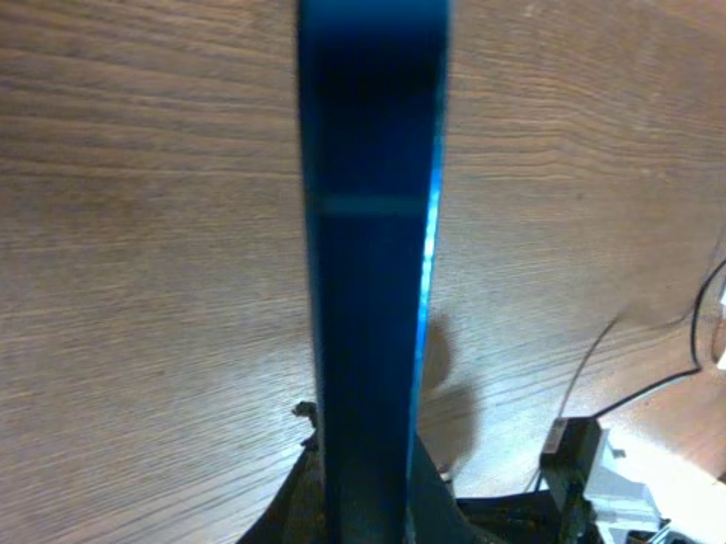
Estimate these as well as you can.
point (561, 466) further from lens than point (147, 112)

Yes

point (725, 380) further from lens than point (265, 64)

Yes

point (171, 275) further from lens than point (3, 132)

Yes

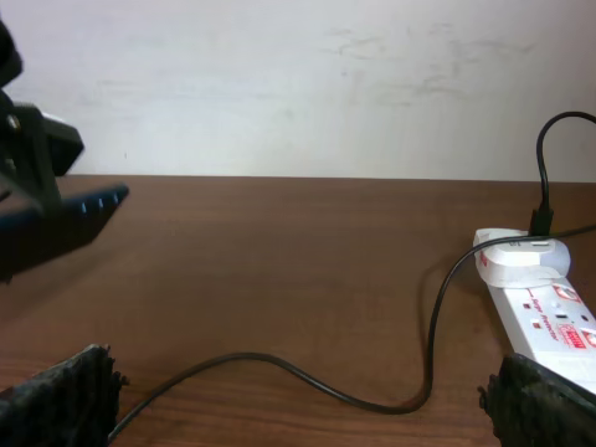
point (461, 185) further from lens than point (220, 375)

Yes

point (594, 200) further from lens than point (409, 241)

Yes

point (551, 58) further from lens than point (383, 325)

Yes

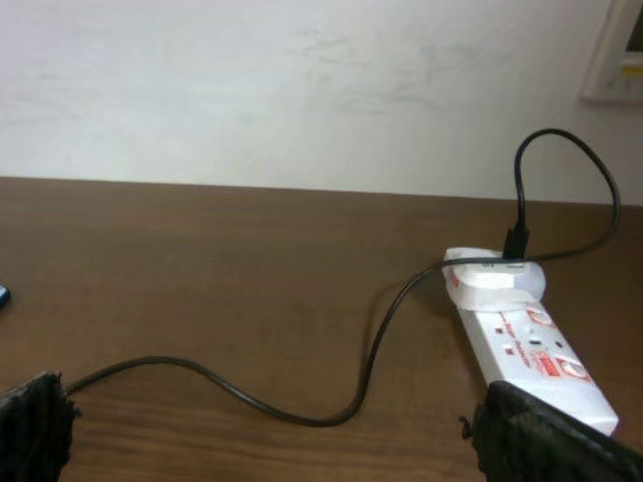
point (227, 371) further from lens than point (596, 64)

No

